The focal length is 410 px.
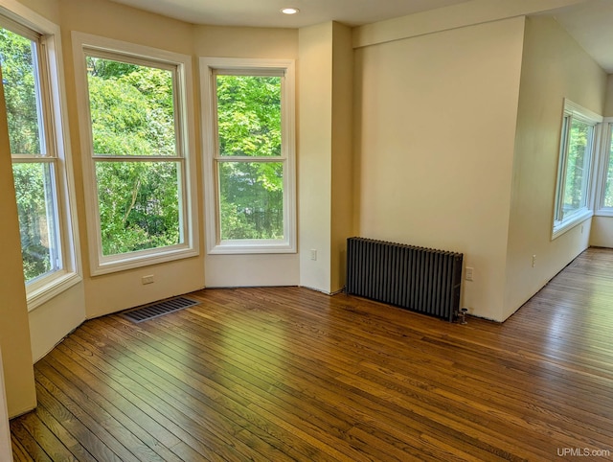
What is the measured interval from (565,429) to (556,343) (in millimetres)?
1185

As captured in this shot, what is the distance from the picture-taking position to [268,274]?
4527 millimetres

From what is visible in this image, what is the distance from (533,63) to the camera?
3.42 meters

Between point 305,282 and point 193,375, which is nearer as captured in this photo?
point 193,375

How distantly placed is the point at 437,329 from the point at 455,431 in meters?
1.39

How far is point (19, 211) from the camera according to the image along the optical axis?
283 cm

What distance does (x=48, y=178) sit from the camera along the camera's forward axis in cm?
315

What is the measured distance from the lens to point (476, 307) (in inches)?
144

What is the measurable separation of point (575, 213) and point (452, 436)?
5.11 metres

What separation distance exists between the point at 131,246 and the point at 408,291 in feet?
8.67

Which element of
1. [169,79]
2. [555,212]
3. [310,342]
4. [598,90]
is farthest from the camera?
[598,90]

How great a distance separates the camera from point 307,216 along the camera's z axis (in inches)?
171

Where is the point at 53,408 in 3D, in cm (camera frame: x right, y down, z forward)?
(-142, 100, 230)

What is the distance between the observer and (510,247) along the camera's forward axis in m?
3.49

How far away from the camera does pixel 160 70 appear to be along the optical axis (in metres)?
3.89

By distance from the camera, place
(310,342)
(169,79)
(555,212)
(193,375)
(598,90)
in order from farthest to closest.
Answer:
(598,90) → (555,212) → (169,79) → (310,342) → (193,375)

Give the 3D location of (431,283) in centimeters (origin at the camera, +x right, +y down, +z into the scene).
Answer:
(111, 47, 367)

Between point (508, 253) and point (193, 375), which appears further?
point (508, 253)

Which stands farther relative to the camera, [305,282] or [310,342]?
[305,282]

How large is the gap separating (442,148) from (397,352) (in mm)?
1856

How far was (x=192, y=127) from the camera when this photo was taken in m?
4.08

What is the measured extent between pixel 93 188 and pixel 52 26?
1.24 m

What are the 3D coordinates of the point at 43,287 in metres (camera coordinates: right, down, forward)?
(-1.90, 0.40, 2.97)
